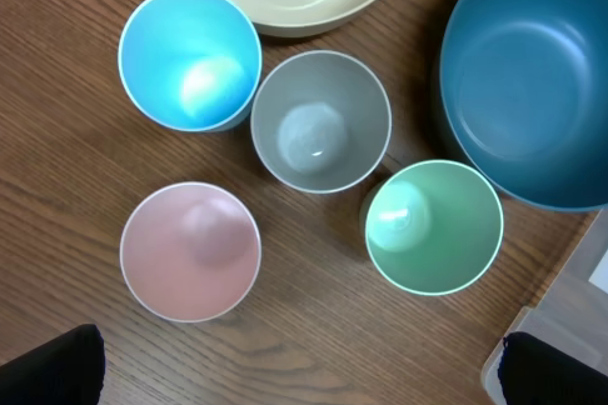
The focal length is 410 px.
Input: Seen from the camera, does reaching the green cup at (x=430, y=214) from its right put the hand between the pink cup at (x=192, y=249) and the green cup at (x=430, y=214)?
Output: no
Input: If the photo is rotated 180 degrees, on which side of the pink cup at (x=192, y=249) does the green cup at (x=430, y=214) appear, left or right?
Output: left
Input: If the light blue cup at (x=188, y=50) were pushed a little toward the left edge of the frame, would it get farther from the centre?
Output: yes
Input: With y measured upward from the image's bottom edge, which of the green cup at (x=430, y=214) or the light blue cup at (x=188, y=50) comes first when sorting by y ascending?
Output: the green cup
